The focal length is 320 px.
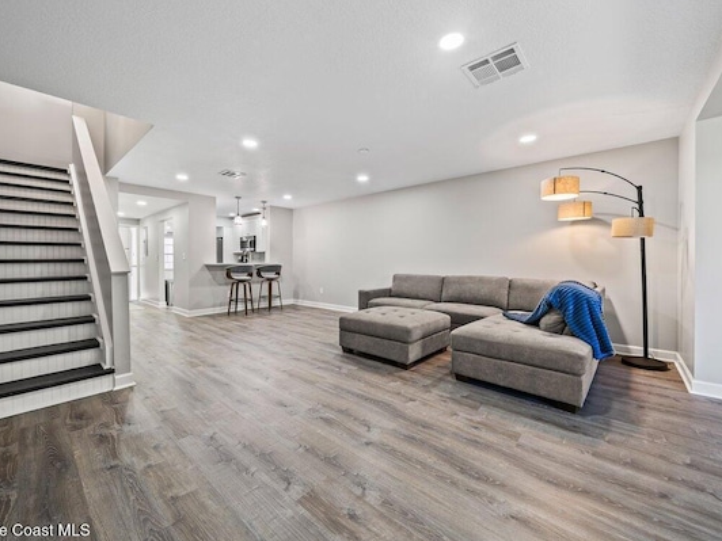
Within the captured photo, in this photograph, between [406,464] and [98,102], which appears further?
[98,102]

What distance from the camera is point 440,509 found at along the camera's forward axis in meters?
1.49

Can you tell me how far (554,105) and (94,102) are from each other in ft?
12.9

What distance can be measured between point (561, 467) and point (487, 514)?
646 mm

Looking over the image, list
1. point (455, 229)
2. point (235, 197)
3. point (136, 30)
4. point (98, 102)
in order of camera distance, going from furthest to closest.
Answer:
point (235, 197), point (455, 229), point (98, 102), point (136, 30)

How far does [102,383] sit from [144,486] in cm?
158

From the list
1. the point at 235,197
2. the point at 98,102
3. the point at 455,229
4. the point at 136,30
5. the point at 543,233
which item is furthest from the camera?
the point at 235,197

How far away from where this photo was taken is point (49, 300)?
9.32 feet

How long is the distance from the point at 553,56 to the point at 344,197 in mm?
4871

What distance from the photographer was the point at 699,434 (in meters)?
2.21

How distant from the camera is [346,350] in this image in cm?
386

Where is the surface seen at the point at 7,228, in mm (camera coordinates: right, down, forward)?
(-3943, -469, 3240)

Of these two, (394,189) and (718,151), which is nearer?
(718,151)

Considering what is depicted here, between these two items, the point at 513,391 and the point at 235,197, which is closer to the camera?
the point at 513,391

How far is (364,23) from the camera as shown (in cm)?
175

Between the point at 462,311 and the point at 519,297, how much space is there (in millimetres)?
784

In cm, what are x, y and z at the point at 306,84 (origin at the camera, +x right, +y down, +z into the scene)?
(-43, -141, 235)

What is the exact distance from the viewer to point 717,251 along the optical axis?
2.75 metres

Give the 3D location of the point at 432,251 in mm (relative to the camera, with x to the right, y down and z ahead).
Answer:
(1216, -338, 5617)

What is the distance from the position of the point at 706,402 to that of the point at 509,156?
9.93 feet

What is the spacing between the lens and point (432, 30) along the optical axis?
1820 millimetres

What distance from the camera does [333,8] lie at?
1.64m

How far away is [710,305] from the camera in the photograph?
2.78 meters
